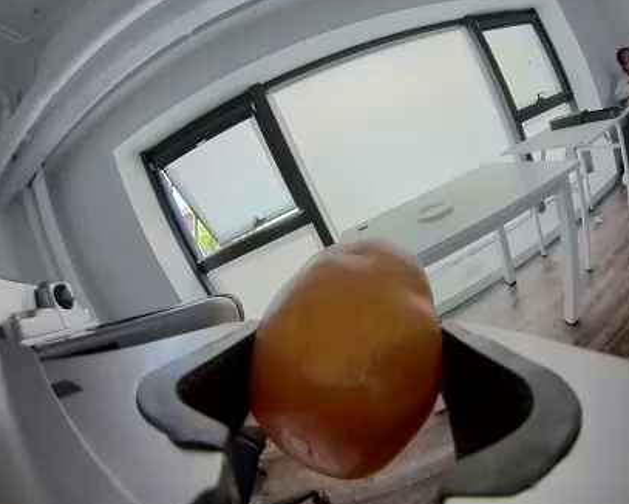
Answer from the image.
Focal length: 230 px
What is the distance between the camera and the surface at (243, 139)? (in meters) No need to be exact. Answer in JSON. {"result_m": 1.4}
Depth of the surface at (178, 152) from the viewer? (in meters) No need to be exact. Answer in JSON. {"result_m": 1.4}
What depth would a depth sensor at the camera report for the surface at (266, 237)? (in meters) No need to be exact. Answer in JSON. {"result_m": 1.5}
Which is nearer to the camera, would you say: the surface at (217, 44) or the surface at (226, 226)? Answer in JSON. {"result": "surface at (217, 44)"}
